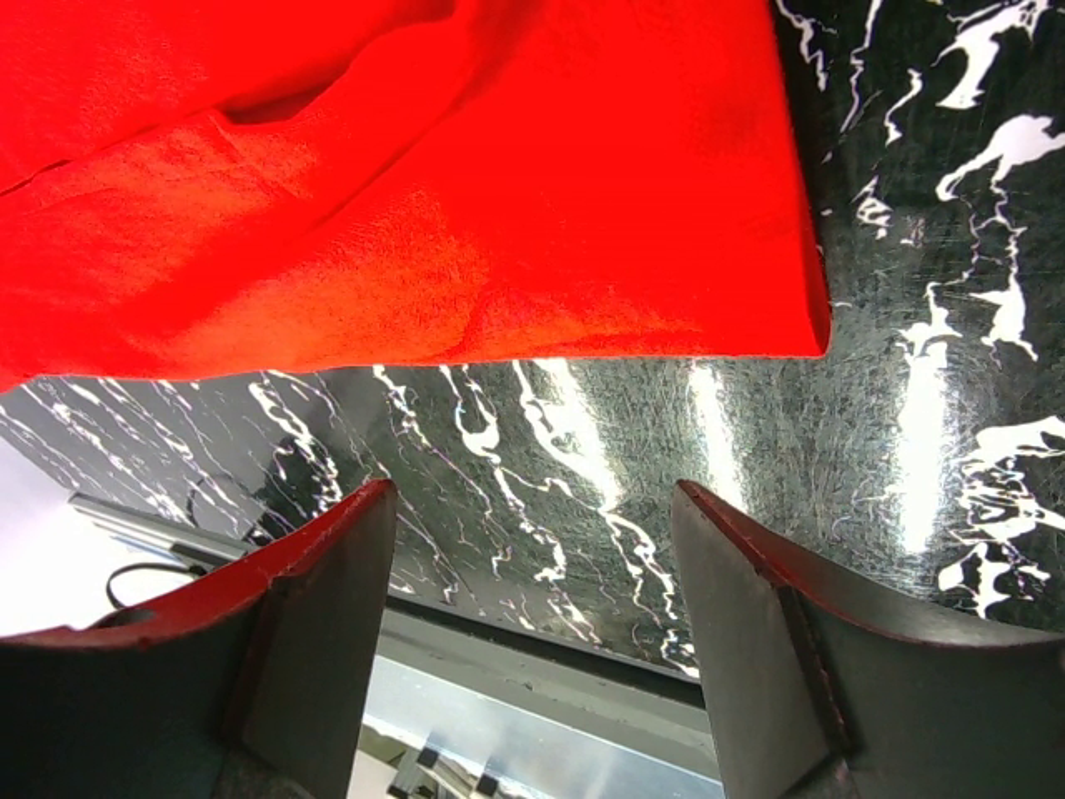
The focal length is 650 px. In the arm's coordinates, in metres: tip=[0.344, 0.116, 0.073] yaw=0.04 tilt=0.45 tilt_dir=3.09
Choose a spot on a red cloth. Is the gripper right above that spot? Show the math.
Red cloth: pixel (312, 183)
Spot straight below the gripper: (612, 351)
Error right in the picture ≈ -0.087 m
Error up in the picture ≈ 0.035 m
Picture right, in the arm's axes = (cos(yaw), sin(yaw)) = (cos(0.04), sin(0.04)) = (0.999, 0.040)
Picture up, in the arm's axes = (-sin(yaw), cos(yaw)) = (-0.040, 0.999)
Move = error right × picture right + error up × picture up = -0.087 × (0.999, 0.040) + 0.035 × (-0.040, 0.999) = (-0.088, 0.031) m
Target = tip + move = (0.344, 0.116) + (-0.088, 0.031) = (0.256, 0.147) m
Length of the move = √((-0.088)² + 0.031²) = 0.093 m
Lined up (within 0.02 m)? 0.093 ≥ 0.02, so no
